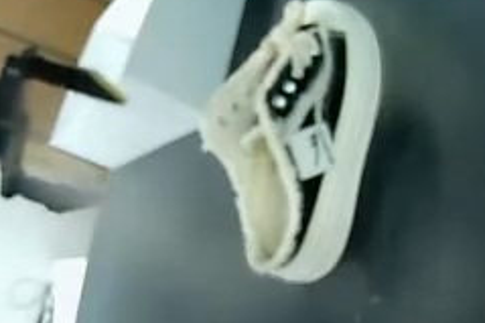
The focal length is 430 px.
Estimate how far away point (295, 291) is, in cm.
35.0
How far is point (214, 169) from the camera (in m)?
0.52
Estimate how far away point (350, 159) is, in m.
0.33
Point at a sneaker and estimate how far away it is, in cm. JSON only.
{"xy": [291, 137], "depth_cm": 30.6}
